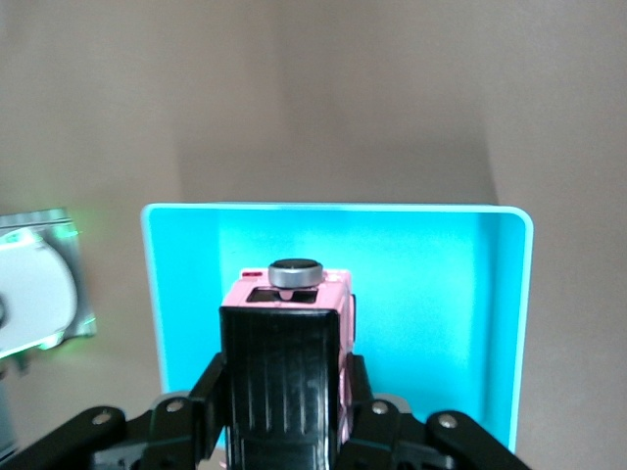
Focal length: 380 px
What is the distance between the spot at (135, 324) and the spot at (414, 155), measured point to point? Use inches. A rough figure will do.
~14 inches
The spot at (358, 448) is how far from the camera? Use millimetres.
~92 millimetres
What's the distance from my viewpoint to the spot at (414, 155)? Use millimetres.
~288 millimetres
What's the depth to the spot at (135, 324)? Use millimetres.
~420 millimetres
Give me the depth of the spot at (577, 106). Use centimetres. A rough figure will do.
~25 centimetres
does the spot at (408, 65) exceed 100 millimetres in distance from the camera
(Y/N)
Y
